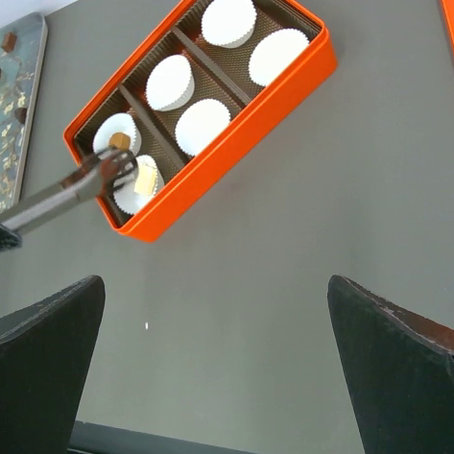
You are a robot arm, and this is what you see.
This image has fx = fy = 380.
Operator: The orange box seen at (273, 103) sits on which side of the fingers, left or right?
Robot: right
Operator: how far do I still have to push forward to be even with the orange box seen at (273, 103)
Report lengths in mm.
Robot: About 284 millimetres.
